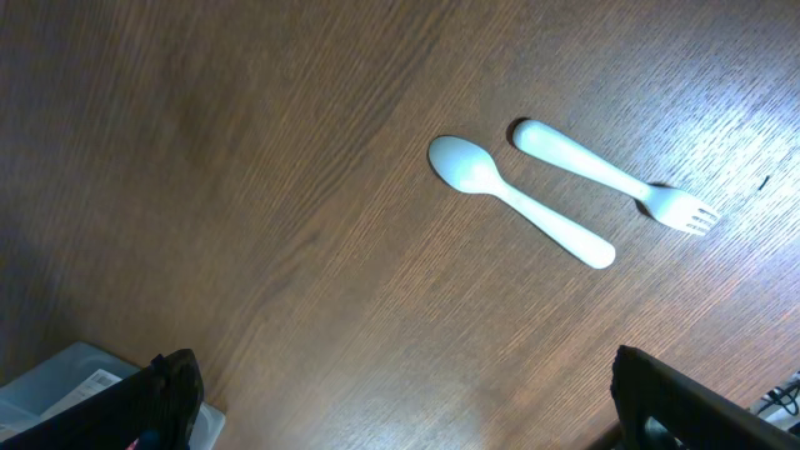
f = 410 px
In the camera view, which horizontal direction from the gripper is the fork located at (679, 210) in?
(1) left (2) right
2
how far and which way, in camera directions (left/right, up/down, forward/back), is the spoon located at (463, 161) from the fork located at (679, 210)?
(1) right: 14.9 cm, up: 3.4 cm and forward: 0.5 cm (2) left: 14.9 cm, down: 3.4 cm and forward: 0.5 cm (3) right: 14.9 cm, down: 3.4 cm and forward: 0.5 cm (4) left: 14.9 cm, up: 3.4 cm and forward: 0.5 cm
4
